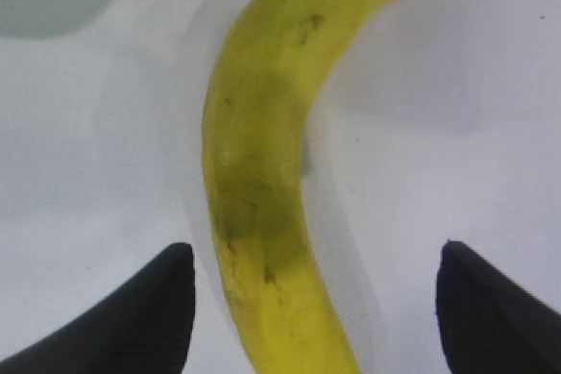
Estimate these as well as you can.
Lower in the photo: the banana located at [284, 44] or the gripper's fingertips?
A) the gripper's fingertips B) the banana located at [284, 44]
A
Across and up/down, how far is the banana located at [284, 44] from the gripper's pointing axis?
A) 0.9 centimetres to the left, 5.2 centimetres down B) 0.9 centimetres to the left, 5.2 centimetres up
B
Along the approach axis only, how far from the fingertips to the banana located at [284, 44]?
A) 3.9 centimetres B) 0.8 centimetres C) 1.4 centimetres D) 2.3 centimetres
A
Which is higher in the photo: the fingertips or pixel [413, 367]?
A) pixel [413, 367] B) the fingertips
B
